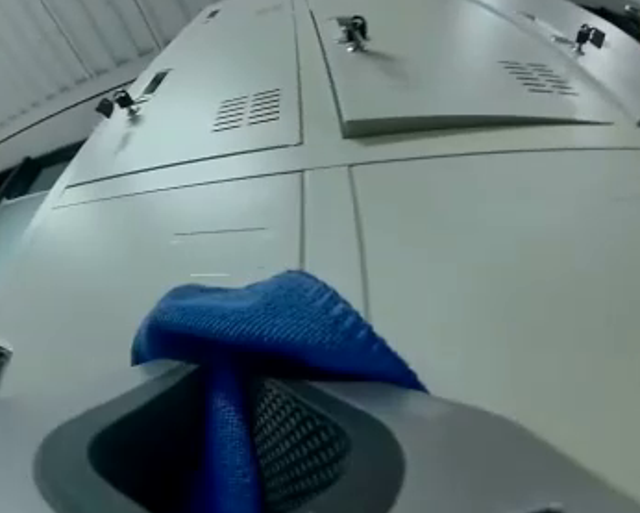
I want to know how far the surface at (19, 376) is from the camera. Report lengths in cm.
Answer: around 11.5 centimetres
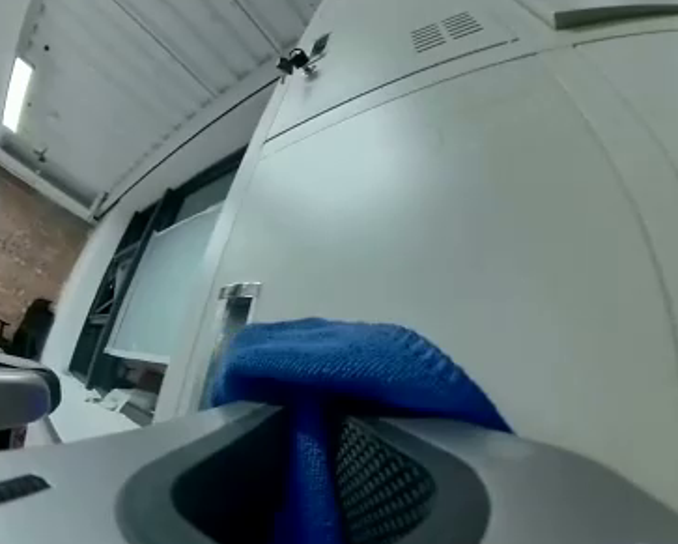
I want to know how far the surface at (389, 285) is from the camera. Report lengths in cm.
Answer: around 14.3 centimetres
